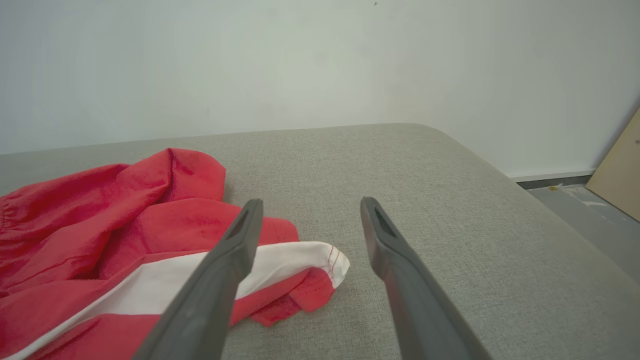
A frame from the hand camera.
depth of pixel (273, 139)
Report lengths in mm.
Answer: 402 millimetres
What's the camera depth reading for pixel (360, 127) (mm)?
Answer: 469 millimetres
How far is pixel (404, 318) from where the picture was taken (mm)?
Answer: 67 millimetres
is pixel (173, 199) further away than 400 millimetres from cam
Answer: no
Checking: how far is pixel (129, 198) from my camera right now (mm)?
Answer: 207 millimetres
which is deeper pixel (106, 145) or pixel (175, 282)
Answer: pixel (106, 145)
